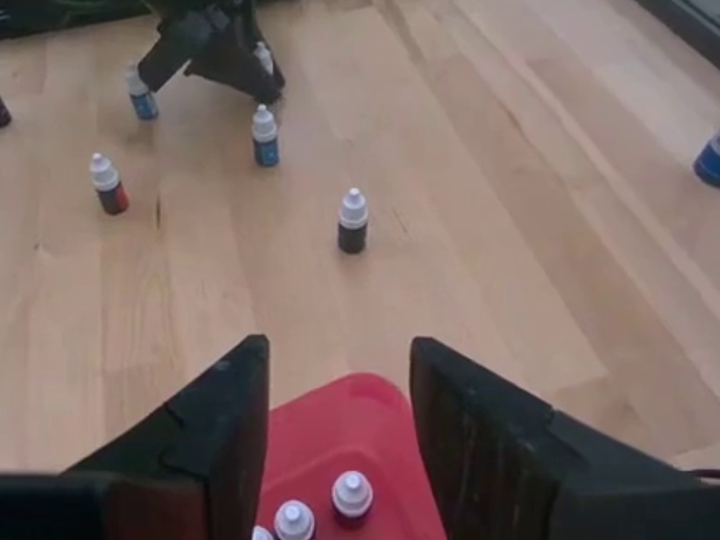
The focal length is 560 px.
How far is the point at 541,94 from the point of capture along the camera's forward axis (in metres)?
0.494

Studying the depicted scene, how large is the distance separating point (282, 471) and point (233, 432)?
0.728ft

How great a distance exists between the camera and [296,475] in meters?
0.282

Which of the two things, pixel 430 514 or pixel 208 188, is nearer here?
pixel 430 514

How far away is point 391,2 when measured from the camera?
58.4 centimetres

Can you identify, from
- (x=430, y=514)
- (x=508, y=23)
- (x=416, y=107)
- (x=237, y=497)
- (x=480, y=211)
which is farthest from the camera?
(x=508, y=23)

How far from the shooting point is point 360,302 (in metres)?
0.353

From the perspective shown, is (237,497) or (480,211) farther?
(480,211)

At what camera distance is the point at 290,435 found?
0.259 m

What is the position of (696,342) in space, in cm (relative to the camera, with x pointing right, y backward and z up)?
(19.2, -34.8, -4.2)

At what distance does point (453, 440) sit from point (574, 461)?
0.022 meters

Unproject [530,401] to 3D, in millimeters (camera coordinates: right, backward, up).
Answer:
(24, -83, -19)

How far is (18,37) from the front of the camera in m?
0.535

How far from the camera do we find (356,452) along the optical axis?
0.291 meters

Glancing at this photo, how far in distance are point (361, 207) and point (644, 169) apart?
0.738ft

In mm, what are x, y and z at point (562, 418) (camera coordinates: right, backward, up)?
(26, -77, -20)

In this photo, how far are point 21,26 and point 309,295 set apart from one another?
44.3cm

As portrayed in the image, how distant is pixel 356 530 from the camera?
0.269 metres

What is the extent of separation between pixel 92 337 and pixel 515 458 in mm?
319

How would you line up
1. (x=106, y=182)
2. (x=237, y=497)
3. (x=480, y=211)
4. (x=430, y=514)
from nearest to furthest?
(x=237, y=497), (x=430, y=514), (x=106, y=182), (x=480, y=211)

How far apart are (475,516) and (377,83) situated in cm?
46.1

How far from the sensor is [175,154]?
433 mm

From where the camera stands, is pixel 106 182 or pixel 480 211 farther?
pixel 480 211
